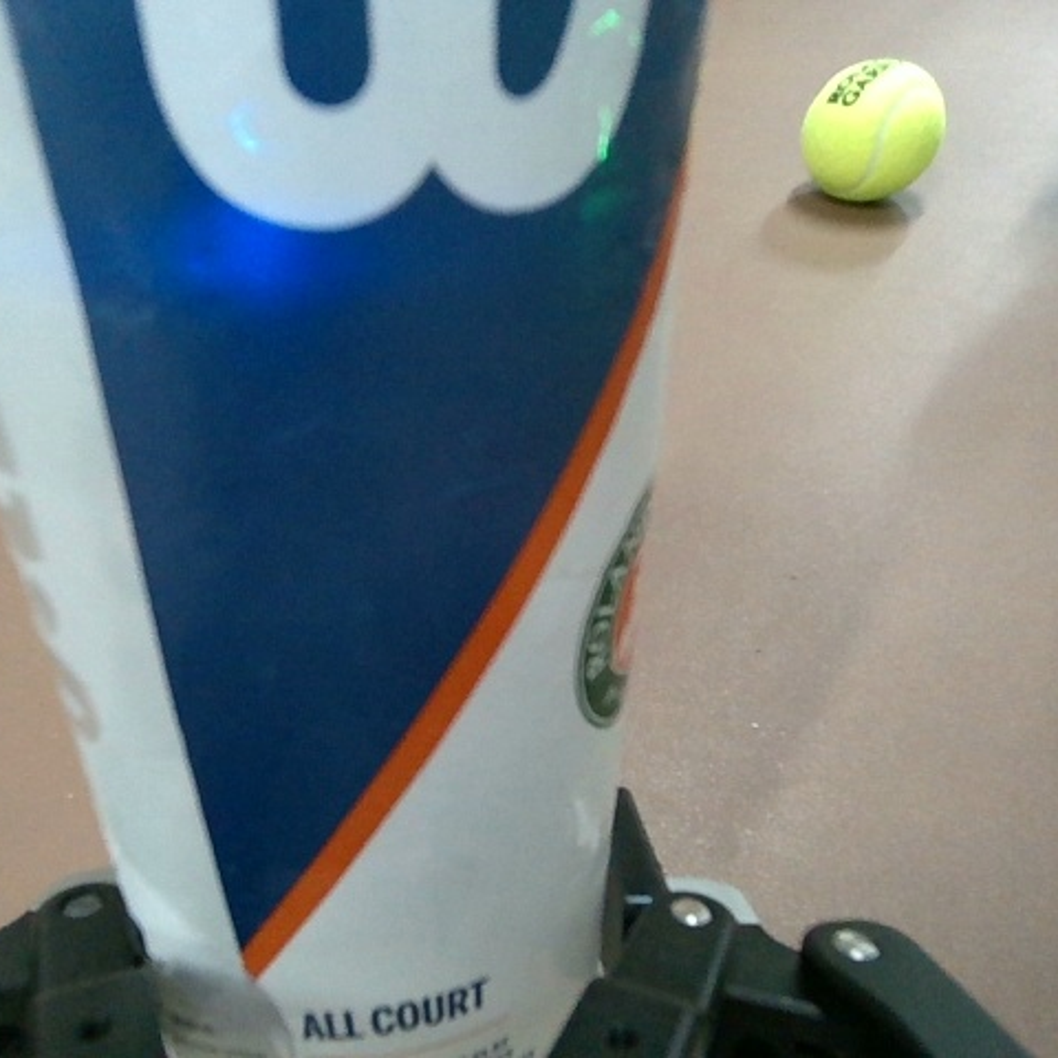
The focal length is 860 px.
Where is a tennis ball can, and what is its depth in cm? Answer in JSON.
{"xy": [296, 281], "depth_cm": 6.4}
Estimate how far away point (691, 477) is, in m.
0.295
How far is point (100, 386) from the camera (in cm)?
6.7
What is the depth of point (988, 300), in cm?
37.4
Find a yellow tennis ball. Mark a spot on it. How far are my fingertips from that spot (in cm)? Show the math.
Where the fingertips would meet: at (414, 861), depth ~ 16.4 cm
Yellow tennis ball: at (873, 126), depth ~ 41.5 cm
Forward = object depth - fingertip depth = 41.5 - 16.4 = 25.1 cm
Right of the fingertips ~ 20.9 cm
Down from the fingertips ~ -26.4 cm
Straight-line distance = sqrt(forward**2 + right**2 + down**2) = sqrt(25.1**2 + 20.9**2 + (-26.4)**2) = 42.0 cm
